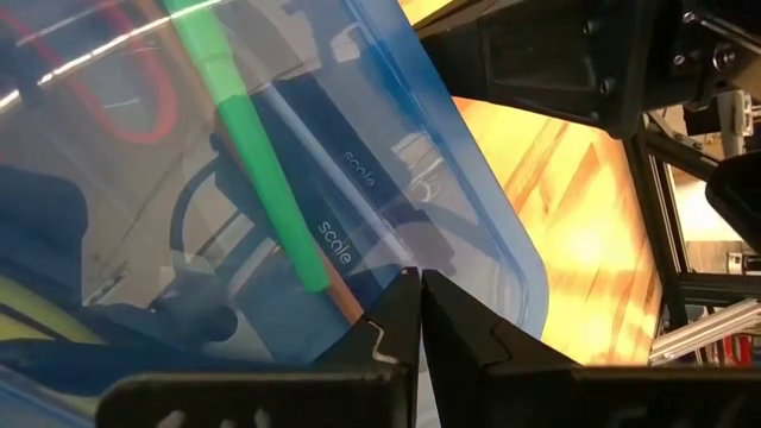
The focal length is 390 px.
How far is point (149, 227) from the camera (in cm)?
10.8
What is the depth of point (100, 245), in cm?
10.0
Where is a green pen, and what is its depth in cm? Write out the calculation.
Pixel: (268, 178)
Edges: (235, 149), (266, 134)
Size in the image = sqrt((266 - 235)^2 + (149 - 134)^2) = 34 px
Physical size ≈ 1.1 cm
Distance = focal length * physical size / size in the image = 390 * 1.1 / 34 = 12.6 cm
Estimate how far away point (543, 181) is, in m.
0.25
